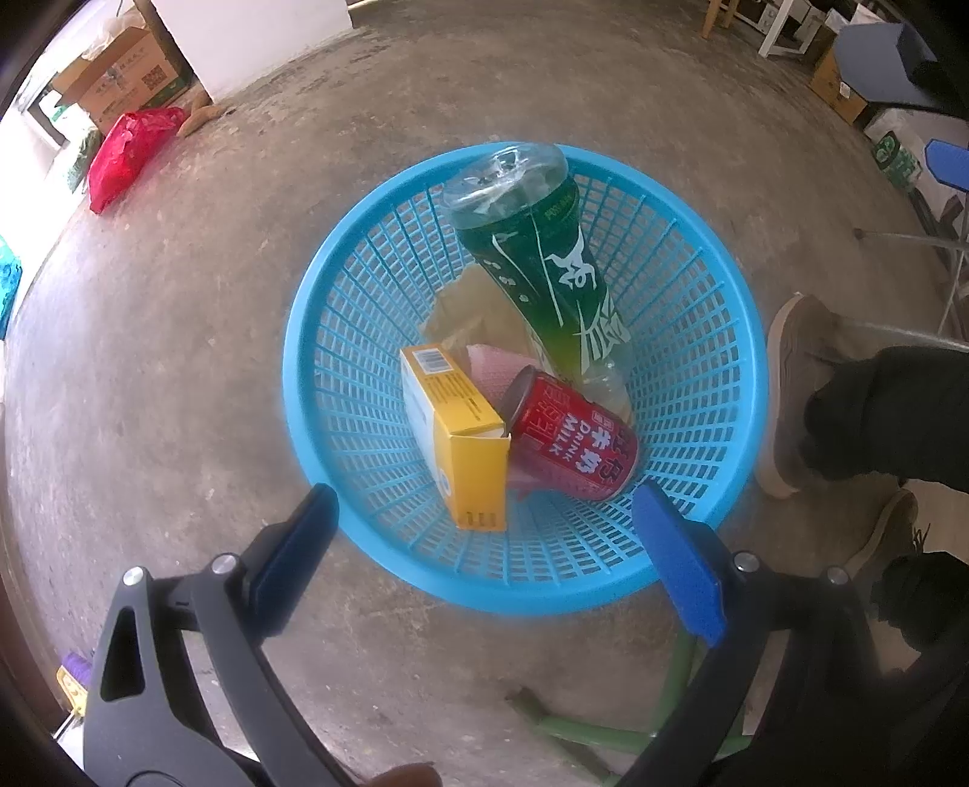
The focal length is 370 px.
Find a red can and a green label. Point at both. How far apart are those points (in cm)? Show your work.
Red can: pixel (570, 444), depth ≈ 21.8 cm
Green label: pixel (536, 255), depth ≈ 17.8 cm
Offset across the image ≈ 10.3 cm
Depth offset = 21.8 - 17.8 = 4.0 cm
Total distance = √(offset across the image² + depth offset²) = √(10.3² + 4.0²) = 11.0 cm
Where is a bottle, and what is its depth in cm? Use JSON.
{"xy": [513, 206], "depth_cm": 15.8}
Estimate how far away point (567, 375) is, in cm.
24.8
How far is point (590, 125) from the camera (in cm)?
47.0
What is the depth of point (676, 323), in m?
0.231
